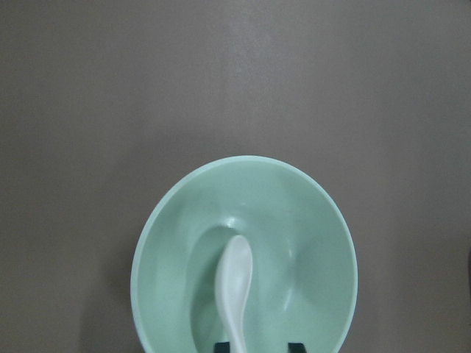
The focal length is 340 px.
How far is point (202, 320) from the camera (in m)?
0.216
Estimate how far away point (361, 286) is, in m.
0.276
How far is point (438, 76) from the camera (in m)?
0.342
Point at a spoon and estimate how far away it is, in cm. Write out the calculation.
Location: (234, 266)
Endpoints: (215, 292), (247, 294)
Span in the image = sqrt((247 - 215)**2 + (294 - 292)**2) = 32 px
Real span ~ 2.0 cm
Depth = focal length * real span / span in the image = 340 * 2.0 / 32 = 21.2 cm
